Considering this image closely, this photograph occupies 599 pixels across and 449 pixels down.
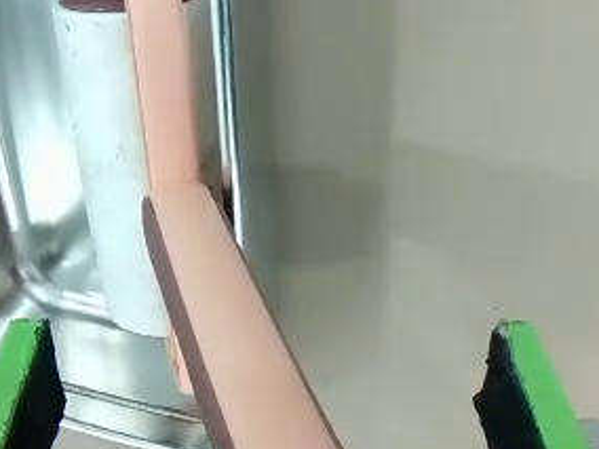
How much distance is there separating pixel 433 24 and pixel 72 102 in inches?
3.99

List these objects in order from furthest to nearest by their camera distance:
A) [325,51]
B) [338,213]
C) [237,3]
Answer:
[338,213] > [325,51] > [237,3]

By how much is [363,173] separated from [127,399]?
0.367ft

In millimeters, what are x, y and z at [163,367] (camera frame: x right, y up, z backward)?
(-48, -51, -265)

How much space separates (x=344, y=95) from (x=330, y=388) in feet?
0.383

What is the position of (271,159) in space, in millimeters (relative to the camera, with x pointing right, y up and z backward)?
(-9, 21, -240)

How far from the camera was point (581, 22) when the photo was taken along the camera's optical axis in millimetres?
192

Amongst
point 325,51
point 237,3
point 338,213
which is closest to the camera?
point 237,3

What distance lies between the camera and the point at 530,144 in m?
0.214

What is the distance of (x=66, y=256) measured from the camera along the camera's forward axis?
0.944 ft

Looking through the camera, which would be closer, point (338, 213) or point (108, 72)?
point (108, 72)

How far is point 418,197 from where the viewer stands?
23.2 cm

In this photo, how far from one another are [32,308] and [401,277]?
0.145 metres

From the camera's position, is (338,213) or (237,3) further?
(338,213)

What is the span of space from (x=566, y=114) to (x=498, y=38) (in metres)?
0.029

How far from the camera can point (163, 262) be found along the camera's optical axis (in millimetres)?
164

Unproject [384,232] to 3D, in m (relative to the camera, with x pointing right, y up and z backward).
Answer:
(0.027, -0.003, -0.242)

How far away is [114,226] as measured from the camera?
0.210 meters

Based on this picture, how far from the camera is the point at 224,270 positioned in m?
0.153

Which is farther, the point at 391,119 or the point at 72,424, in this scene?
the point at 72,424

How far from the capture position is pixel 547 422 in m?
0.110

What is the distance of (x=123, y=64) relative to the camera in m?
0.184

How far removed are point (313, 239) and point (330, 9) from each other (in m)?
0.078
